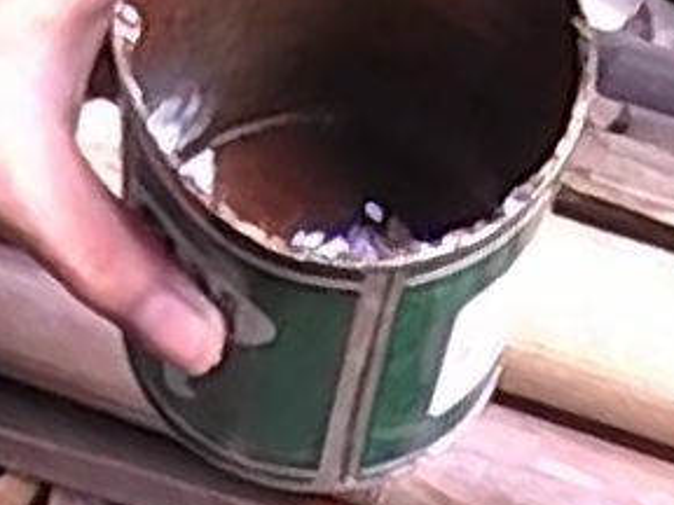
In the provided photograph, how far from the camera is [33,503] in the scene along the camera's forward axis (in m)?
0.732

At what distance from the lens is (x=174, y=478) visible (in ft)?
2.275

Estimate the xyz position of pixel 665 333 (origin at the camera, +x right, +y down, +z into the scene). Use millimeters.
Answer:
(121, 30, 622)

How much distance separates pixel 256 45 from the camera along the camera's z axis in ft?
1.365

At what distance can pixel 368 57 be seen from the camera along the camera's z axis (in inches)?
16.95

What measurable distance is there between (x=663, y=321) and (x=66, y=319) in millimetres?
224

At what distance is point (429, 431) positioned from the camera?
412 mm

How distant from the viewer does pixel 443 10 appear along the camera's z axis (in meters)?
0.405

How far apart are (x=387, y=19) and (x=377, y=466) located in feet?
0.368

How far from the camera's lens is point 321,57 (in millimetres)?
432

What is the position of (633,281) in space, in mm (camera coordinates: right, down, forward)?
(111, 11, 629)

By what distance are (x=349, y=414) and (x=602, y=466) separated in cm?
28.5

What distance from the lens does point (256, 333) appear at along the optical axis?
349 mm

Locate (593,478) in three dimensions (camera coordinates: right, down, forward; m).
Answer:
(0.096, 0.085, 0.633)

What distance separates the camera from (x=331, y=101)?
44.9 cm
